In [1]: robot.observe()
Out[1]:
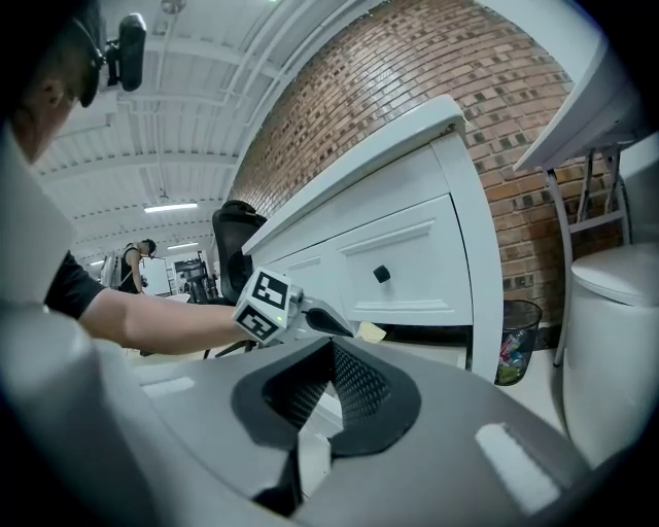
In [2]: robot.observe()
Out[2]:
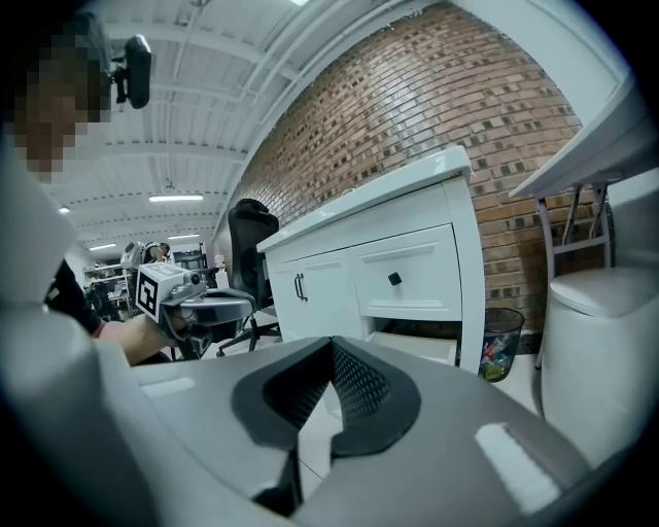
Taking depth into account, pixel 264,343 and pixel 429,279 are 54.1 in apart.
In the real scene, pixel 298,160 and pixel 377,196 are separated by 52.7 in, point to point.
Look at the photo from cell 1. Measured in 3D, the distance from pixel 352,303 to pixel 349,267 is 3.7 in.
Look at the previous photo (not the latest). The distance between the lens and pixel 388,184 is 10.3 in.
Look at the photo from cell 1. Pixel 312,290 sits 19.3 in from the camera.
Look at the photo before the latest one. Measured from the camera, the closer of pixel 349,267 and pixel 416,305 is pixel 416,305.
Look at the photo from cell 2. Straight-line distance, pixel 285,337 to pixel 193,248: 192.6 in.
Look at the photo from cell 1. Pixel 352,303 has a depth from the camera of 14.9 in.
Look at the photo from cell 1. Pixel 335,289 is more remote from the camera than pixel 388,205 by 5.7 in.
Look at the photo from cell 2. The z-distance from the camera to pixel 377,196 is 13.8 in.
